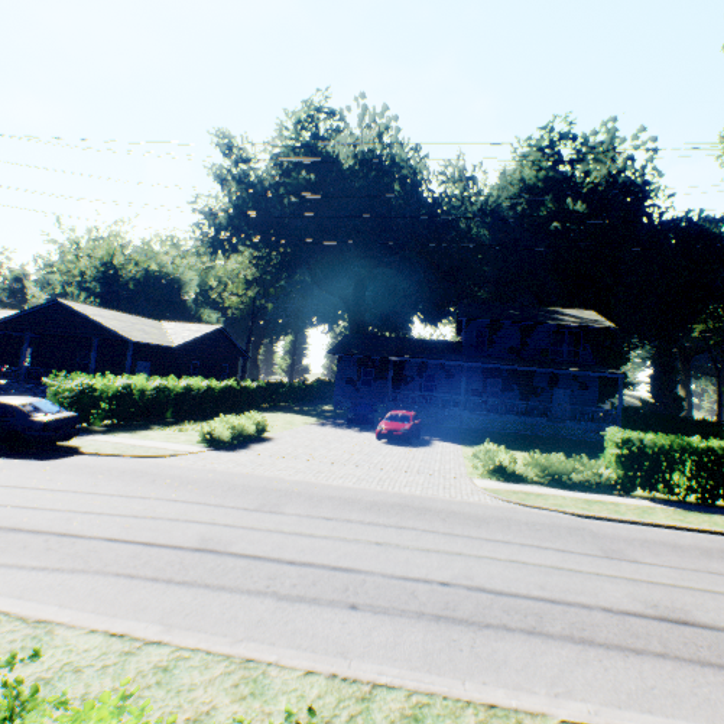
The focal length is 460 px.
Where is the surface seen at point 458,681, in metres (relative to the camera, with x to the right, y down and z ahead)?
(1.13, 3.68, 5.38)

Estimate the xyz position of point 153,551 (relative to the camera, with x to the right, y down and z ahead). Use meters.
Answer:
(-3.66, 3.34, 8.41)

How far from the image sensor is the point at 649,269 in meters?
50.9

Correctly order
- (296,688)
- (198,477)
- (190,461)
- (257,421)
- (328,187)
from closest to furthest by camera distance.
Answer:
1. (296,688)
2. (198,477)
3. (190,461)
4. (257,421)
5. (328,187)

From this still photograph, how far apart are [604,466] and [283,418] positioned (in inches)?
886

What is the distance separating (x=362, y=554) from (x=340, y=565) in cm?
73

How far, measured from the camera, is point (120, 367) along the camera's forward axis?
3540 cm

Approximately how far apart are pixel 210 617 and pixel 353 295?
50665 mm

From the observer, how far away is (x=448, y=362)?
31291 millimetres

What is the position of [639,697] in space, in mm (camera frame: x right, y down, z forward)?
(3209, 3862, 5295)

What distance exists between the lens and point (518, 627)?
665 cm

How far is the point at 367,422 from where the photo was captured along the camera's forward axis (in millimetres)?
31855

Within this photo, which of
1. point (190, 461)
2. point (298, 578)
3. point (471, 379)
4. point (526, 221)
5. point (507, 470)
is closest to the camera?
point (298, 578)

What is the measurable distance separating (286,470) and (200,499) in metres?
4.28

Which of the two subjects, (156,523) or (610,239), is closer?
(156,523)

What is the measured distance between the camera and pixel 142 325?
3482 cm

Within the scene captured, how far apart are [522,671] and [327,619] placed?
260 cm

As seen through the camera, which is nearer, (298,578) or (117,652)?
(117,652)

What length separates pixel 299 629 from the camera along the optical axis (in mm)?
6241

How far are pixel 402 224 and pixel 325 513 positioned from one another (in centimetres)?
4234

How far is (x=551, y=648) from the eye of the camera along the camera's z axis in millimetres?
6185

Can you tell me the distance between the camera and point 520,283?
59125 mm

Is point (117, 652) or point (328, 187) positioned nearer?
point (117, 652)
